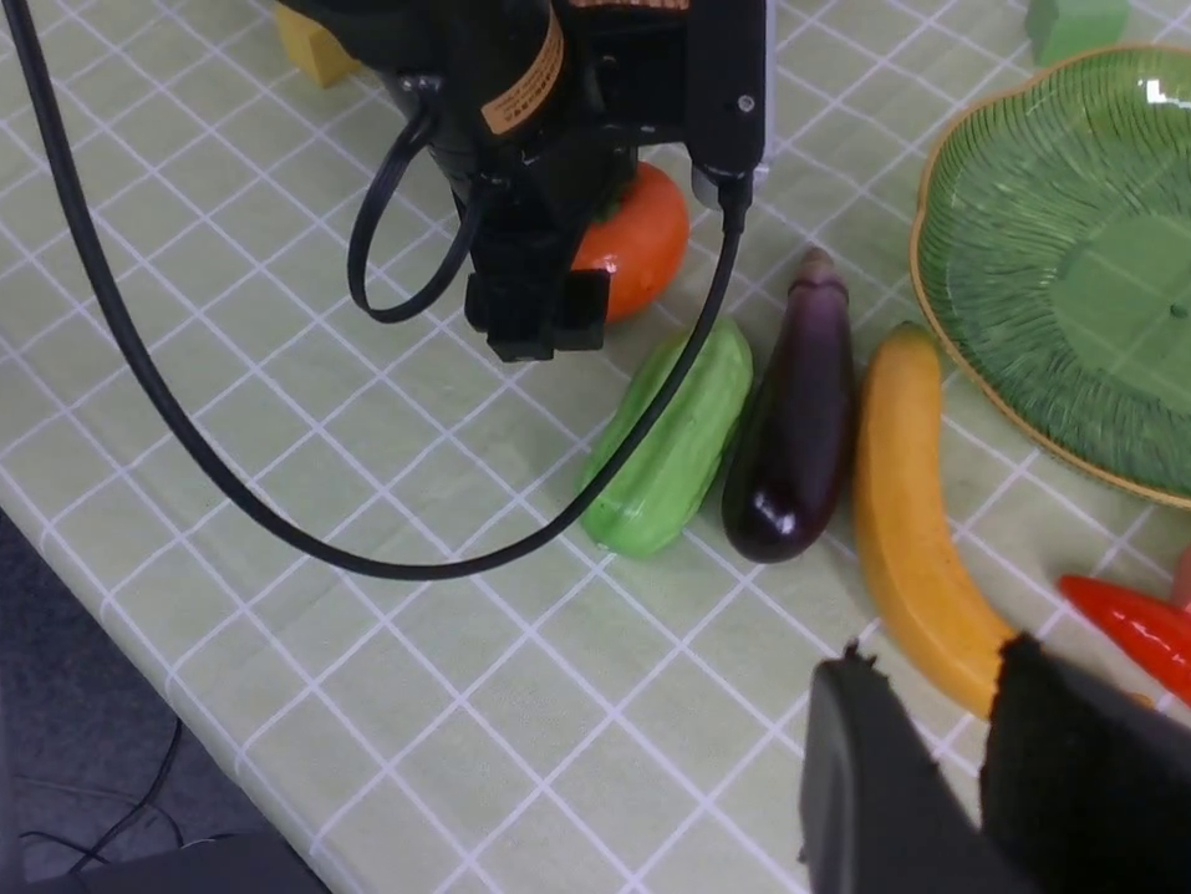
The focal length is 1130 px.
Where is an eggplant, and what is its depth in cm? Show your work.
Location: (793, 446)
Edges: (753, 392), (855, 432)
Apparent size = sqrt((855 - 753)**2 + (432 - 392)**2) = 110 px
True size ~ 4.4 cm
Depth = focal length * true size / apparent size = 1130 * 4.4 / 110 = 45.2 cm
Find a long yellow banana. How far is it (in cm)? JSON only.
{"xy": [947, 630], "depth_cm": 42.2}
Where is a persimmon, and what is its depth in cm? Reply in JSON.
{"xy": [637, 238], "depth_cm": 48.9}
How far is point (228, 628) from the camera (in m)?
0.484
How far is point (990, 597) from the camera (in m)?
0.457
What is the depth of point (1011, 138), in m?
0.540
